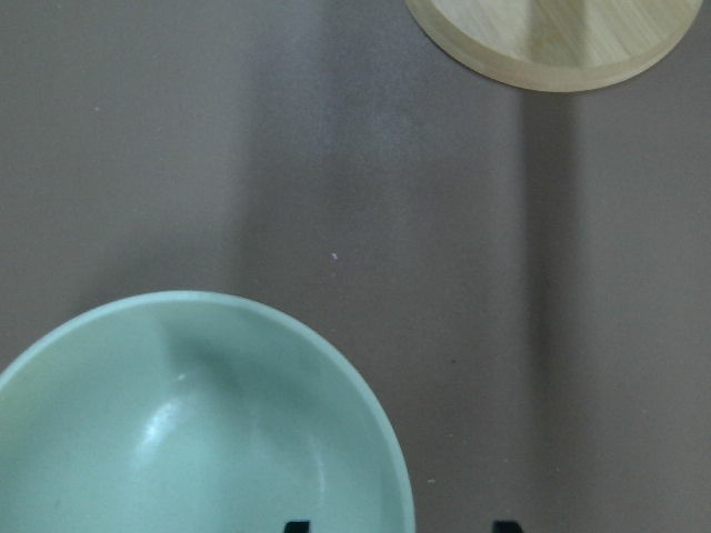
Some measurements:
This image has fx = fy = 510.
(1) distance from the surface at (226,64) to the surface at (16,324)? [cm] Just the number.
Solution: 14.1
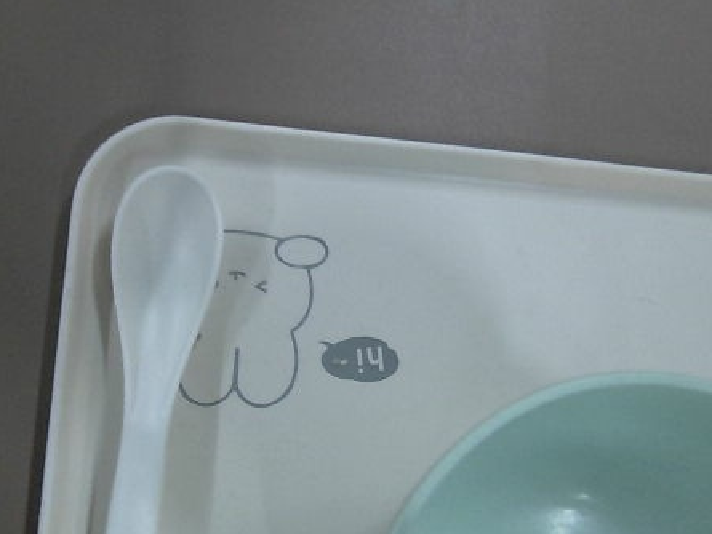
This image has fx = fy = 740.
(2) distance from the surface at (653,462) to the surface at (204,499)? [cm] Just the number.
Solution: 14.2
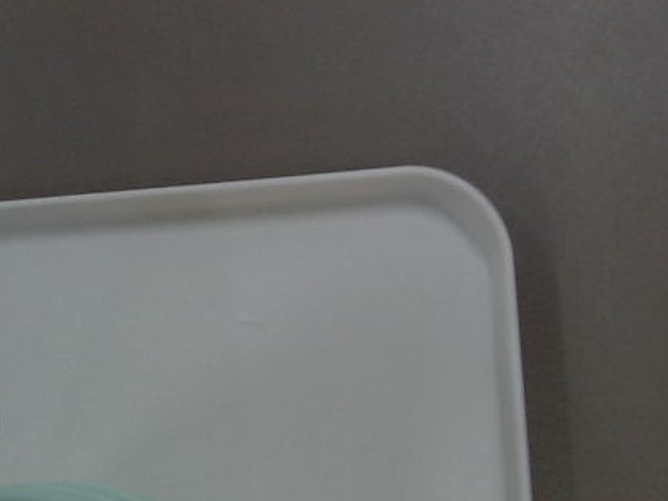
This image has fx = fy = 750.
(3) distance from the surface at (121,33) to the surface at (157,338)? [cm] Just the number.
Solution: 12.3
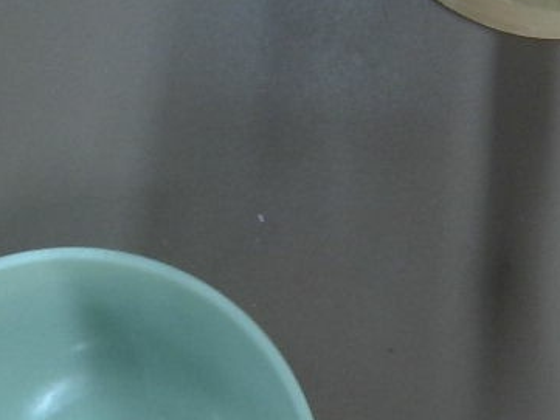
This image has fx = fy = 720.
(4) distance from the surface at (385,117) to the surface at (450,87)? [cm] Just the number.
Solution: 2.7
